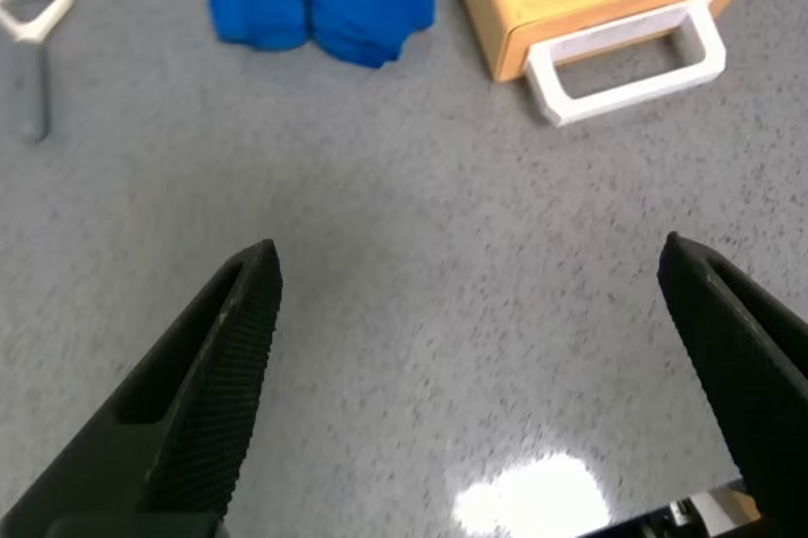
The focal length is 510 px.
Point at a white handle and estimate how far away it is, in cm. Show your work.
Location: (557, 105)
Edges: (533, 89), (718, 36)
Apparent span = √((718 − 533)² + (89 − 36)²) = 192 px
Physical span ≈ 15.0 cm
Depth = focal length × physical span / apparent span = 510 × 15.0 / 192 = 39.8 cm
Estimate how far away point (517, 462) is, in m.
0.377
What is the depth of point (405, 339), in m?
0.391
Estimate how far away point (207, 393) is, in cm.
8.0
